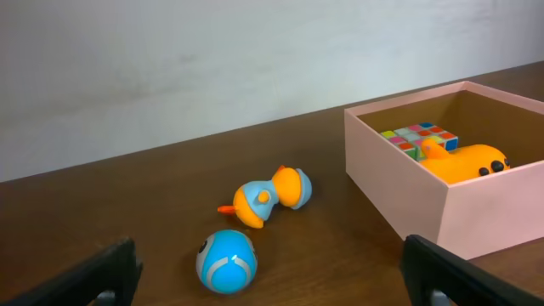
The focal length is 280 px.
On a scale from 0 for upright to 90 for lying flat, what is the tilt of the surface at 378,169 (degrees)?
roughly 0 degrees
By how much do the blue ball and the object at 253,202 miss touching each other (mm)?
roughly 53 millimetres
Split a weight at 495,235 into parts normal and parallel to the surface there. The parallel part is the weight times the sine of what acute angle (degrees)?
roughly 89 degrees
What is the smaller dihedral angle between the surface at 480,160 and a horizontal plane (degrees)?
roughly 20 degrees
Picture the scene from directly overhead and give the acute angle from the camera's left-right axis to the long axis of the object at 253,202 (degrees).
roughly 18 degrees
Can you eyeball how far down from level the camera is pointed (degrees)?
roughly 30 degrees
